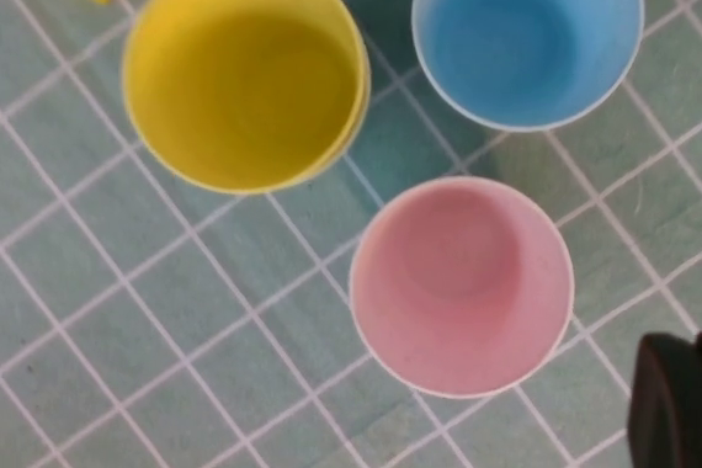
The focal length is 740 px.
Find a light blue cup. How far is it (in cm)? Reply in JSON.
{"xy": [528, 14], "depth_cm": 31.4}
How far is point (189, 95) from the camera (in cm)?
27.4
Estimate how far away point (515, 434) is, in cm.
32.9
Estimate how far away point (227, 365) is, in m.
0.335
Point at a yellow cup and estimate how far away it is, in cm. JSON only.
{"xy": [248, 69], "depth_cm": 31.2}
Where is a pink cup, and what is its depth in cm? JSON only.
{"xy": [462, 285], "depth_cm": 32.2}
